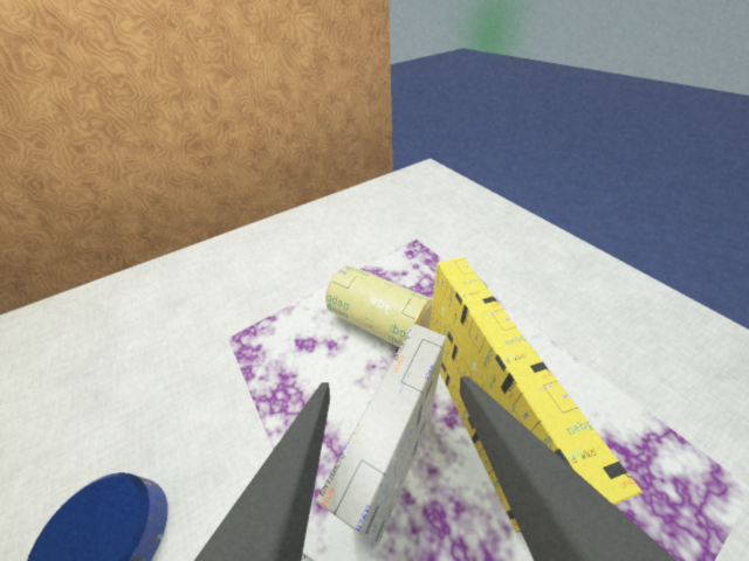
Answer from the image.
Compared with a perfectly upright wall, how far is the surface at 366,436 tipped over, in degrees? Roughly 90°.
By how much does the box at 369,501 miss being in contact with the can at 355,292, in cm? Roughly 5cm.
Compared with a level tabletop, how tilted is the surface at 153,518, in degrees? Roughly 89°.
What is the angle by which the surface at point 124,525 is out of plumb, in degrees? Roughly 90°.
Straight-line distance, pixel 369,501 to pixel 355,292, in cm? Roughly 23cm.
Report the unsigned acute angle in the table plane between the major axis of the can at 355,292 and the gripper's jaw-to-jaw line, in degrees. Roughly 35°.
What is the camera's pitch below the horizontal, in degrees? Roughly 46°.
